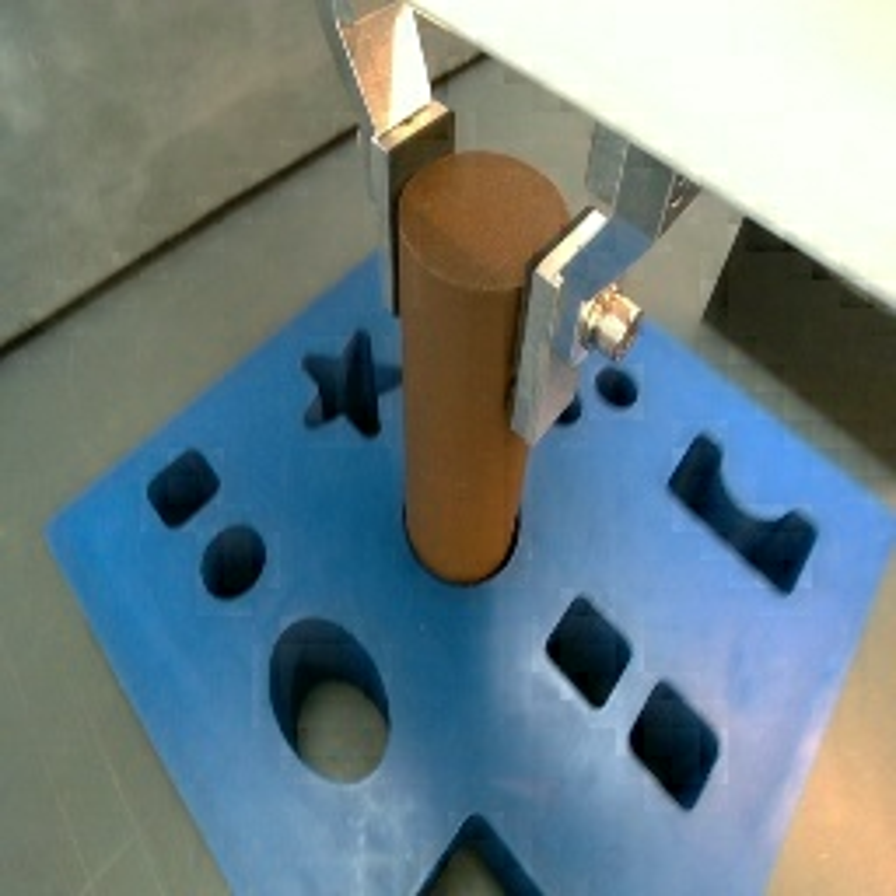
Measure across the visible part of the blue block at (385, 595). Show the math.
True size ~ 27.1 cm
Edges: (58, 522), (834, 696)
Apparent size = sqrt((834 - 58)**2 + (696 - 522)**2) = 795 px
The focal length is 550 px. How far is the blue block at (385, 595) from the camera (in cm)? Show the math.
Distance from the camera = focal length * true size / apparent size = 550 * 27.1 / 795 = 18.7 cm
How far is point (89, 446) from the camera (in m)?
0.28
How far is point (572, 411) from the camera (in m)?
0.24
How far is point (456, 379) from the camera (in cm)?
13.5
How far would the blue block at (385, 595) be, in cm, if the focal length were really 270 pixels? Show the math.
Distance from the camera = focal length * true size / apparent size = 270 * 27.1 / 795 = 9.2 cm
